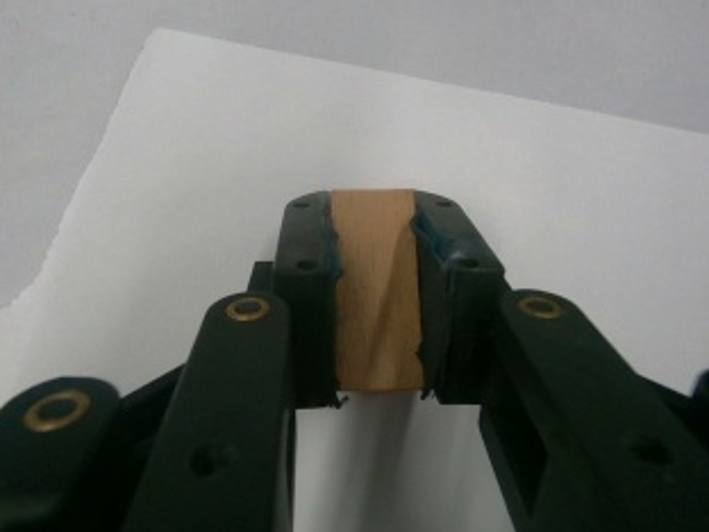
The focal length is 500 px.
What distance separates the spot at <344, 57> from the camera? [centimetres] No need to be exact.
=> The camera sees the spot at <344, 57> at a depth of 12 centimetres.
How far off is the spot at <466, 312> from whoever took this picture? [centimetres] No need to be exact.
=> From the viewpoint of this photo, the spot at <466, 312> is 8 centimetres away.
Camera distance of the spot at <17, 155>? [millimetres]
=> The distance between the lens and the spot at <17, 155> is 114 millimetres.
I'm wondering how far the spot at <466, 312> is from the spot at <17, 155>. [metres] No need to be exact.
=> The real-world distance between the spot at <17, 155> and the spot at <466, 312> is approximately 0.11 metres.
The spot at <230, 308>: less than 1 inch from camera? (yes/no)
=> no
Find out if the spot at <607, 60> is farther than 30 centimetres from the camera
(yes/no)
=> no
